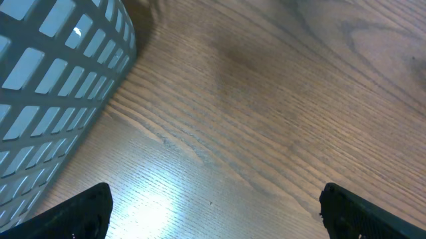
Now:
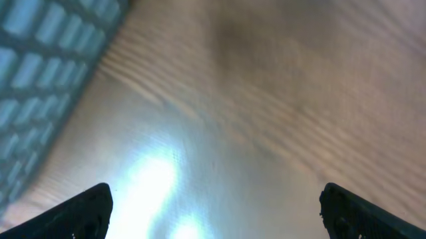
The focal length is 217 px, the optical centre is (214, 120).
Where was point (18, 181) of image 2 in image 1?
[19, 219]
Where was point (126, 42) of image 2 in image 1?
[133, 86]
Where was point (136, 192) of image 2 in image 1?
[133, 229]
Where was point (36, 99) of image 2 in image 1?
[50, 143]
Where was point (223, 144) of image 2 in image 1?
[220, 183]
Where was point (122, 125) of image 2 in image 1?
[124, 163]
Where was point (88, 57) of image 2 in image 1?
[98, 102]
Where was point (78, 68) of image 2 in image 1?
[89, 111]
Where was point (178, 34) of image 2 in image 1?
[180, 79]
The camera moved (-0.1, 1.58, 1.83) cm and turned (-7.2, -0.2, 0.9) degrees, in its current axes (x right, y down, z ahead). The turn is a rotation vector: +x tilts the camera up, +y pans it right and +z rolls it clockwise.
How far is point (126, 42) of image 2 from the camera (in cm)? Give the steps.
Match in image 1: (133, 86)
Lens distortion: small
Without the rotation = (133, 86) rotated by (7.2, 0.2, -0.9) degrees = (131, 59)
Parallax in y = 59 - 42 = 17 px
Pixels from centre = 59 - 120 = -61 px
Depth = (focal length · move down - pixels from centre · move ahead) / parallax = (217 · 1.58 - (-61) · 1.83) / 17 = (342.86 - (-111.63)) / 17 = 454.49 / 17 = 26.7 cm
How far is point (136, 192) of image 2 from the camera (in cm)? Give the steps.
Match in image 1: (133, 229)
Lens distortion: small
Without the rotation = (133, 229) rotated by (7.2, 0.2, -0.9) degrees = (140, 198)
Parallax in y = 198 - 192 = 6 px, too small to triangulate
Estimated depth ≈ 28.4 cm
